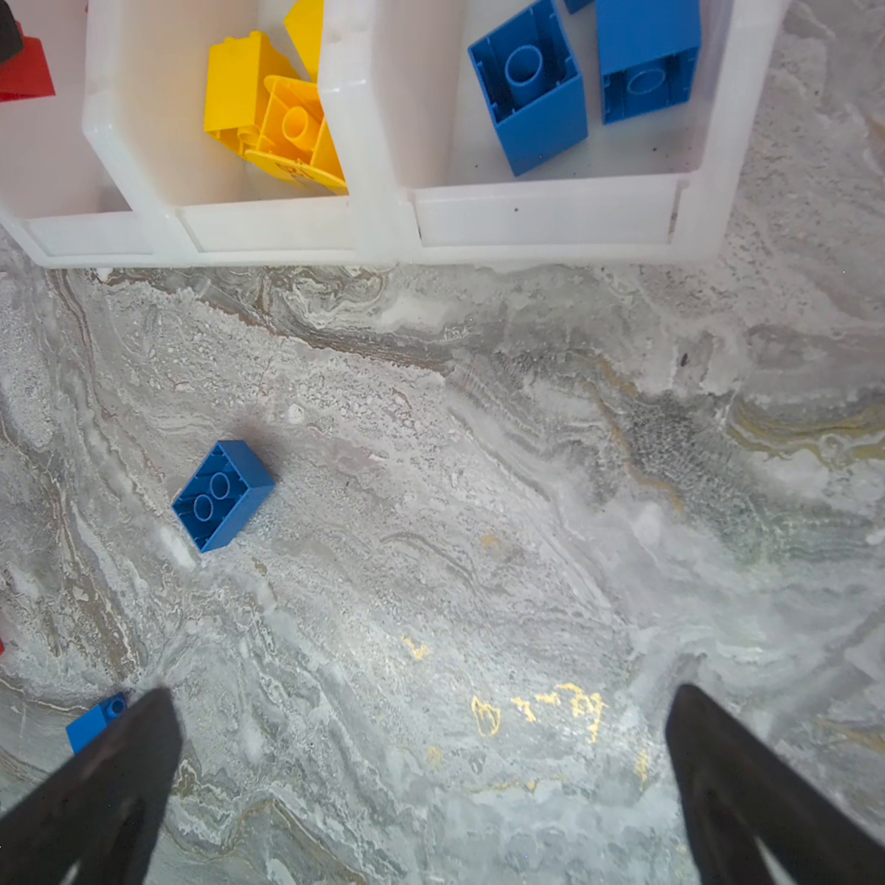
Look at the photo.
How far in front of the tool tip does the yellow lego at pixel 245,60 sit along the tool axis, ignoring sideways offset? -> Counting only the direction the gripper points, the yellow lego at pixel 245,60 is ahead of the jaw tips by 8.7 inches.
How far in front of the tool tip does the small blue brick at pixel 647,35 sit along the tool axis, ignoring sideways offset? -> Counting only the direction the gripper points, the small blue brick at pixel 647,35 is ahead of the jaw tips by 5.6 inches.
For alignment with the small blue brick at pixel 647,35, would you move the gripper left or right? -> To reach the small blue brick at pixel 647,35, the hand has to go right.
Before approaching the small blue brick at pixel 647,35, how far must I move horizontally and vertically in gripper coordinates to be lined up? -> The in-plane displacement from the gripper axis to the small blue brick at pixel 647,35 amounts to 3.1 inches to the right and 4.9 inches up.
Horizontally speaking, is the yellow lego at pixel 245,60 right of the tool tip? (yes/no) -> No.
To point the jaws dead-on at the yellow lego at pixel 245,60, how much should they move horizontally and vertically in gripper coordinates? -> The in-plane displacement from the gripper axis to the yellow lego at pixel 245,60 amounts to 3.1 inches to the left and 5.1 inches up.
